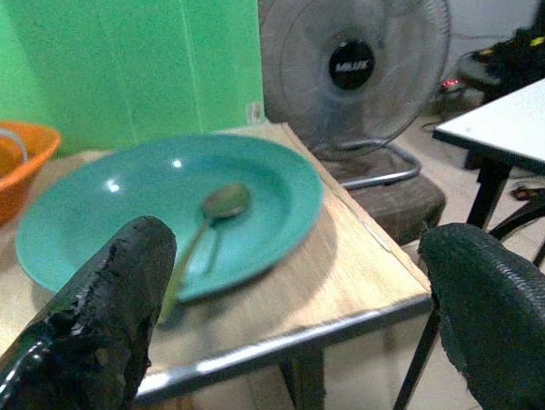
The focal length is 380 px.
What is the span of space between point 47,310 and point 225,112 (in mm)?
438

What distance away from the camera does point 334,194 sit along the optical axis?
13.13 inches

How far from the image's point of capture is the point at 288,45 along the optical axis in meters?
0.702

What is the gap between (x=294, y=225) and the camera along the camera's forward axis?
0.872 ft

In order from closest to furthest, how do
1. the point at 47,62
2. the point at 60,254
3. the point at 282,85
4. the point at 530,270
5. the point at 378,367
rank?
the point at 530,270 → the point at 60,254 → the point at 47,62 → the point at 282,85 → the point at 378,367

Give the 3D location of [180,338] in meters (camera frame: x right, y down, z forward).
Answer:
(-0.053, 0.076, 0.217)

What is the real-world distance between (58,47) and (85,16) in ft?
0.140

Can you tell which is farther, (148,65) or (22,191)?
(148,65)

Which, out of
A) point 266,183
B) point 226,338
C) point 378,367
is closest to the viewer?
point 226,338

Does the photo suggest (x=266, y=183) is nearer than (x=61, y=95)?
Yes

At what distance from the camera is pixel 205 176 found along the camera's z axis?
1.168ft

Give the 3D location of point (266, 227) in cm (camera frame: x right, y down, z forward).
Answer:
(-0.4, 1.7, 28.4)

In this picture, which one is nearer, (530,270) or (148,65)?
(530,270)

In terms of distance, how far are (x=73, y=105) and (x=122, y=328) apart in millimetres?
425

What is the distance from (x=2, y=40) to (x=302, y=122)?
1.757 ft

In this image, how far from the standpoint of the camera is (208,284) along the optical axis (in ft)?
0.710

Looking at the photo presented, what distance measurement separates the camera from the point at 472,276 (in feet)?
0.252

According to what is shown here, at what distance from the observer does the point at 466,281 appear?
7.9 centimetres

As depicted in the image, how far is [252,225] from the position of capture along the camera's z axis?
29.0cm

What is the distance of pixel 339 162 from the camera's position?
0.919 metres

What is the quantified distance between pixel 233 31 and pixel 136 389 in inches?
16.78

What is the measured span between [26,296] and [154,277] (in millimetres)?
222

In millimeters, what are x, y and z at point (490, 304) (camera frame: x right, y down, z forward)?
(41, 19, 71)
